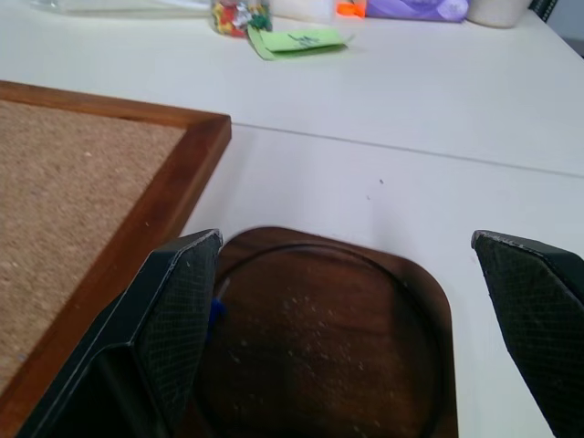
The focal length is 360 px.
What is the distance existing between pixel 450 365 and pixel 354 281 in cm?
4.5

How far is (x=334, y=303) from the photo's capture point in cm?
13.8

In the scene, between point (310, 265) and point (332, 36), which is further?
point (332, 36)

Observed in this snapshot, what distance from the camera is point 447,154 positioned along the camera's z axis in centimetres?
23.6

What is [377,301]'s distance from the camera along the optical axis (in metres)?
0.140

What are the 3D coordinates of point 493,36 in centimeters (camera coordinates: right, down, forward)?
(25.4, -22.8, 44.4)

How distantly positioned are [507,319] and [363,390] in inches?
2.08

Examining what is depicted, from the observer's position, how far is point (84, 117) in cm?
21.0

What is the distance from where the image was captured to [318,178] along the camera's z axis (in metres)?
0.203

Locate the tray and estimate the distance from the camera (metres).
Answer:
[365, 357], 0.124 metres

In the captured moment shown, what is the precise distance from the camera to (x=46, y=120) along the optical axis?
0.204 m

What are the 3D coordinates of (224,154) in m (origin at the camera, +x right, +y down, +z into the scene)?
(-0.037, -0.037, 0.206)

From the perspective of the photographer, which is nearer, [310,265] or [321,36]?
[310,265]

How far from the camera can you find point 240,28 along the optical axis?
351mm

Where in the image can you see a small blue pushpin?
(214, 315)

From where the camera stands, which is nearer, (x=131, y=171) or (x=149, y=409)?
(x=149, y=409)

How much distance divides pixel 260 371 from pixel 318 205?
93 mm

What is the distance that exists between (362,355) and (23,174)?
6.81 inches

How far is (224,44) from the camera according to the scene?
1.079 feet
